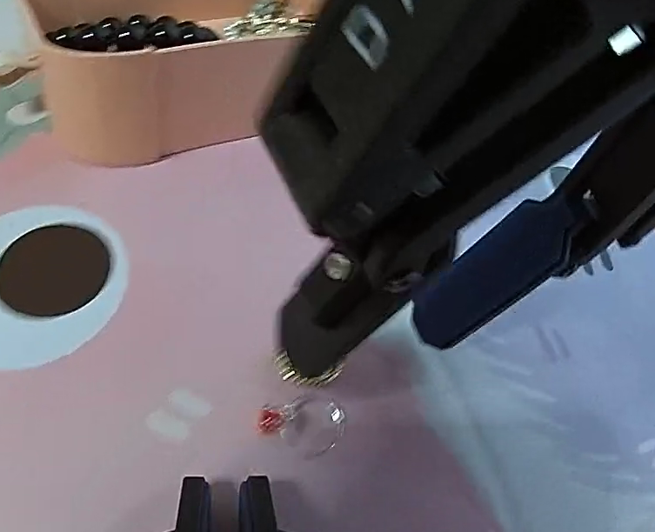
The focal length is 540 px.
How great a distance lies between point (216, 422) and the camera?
13.6cm

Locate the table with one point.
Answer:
[61, 467]

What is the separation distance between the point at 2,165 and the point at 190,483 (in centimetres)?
15.9

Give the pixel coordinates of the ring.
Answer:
[310, 425]

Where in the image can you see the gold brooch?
(309, 373)

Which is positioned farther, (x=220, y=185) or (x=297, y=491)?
(x=220, y=185)

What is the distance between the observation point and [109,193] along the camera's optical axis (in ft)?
0.611

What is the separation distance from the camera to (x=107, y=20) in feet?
0.848

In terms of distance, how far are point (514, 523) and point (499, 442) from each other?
0.083ft

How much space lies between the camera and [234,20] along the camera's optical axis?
1.000 ft

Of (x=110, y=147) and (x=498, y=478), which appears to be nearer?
(x=498, y=478)

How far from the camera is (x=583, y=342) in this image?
0.615 ft

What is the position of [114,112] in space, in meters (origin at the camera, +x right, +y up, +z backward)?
(-0.074, 0.058, -0.179)

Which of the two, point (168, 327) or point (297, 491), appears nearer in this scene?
point (297, 491)

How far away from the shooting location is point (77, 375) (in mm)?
136

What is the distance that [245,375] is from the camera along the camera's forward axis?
0.484 ft

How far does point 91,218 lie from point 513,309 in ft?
0.508

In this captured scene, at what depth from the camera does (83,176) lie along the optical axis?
0.191m

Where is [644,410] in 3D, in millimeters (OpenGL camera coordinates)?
(124, -47, -174)

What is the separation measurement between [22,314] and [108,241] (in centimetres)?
3.9
